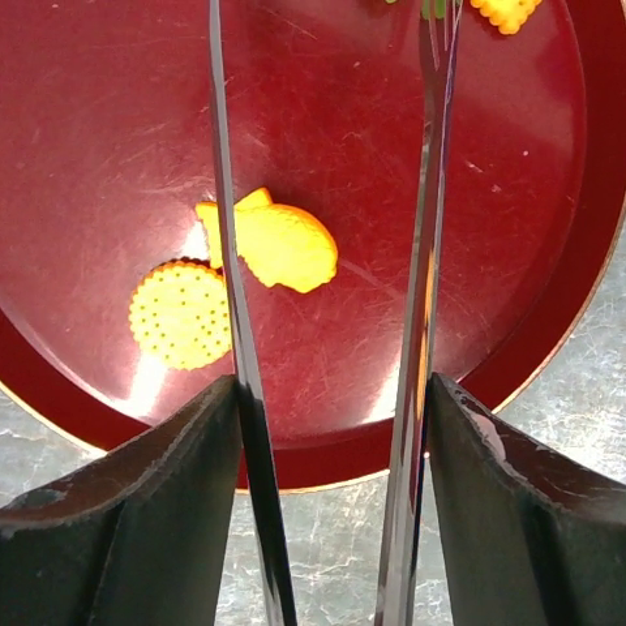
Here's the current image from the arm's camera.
Would cropping away the right half of the photo leave the round yellow biscuit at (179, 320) in it?
yes
Suppose a fan blew on the red tray at (37, 98) from the side that faces away from the centre of the picture. Which way would it get pushed, right or left?
right
